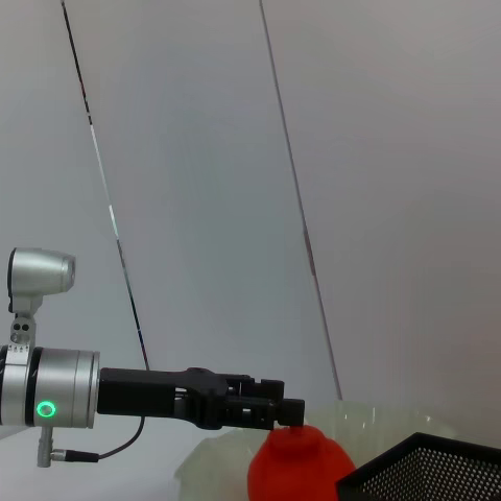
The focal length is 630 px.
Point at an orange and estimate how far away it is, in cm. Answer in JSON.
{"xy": [297, 466], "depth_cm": 47.6}
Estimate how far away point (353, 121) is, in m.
0.544
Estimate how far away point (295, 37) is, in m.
0.574
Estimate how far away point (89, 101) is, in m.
0.943
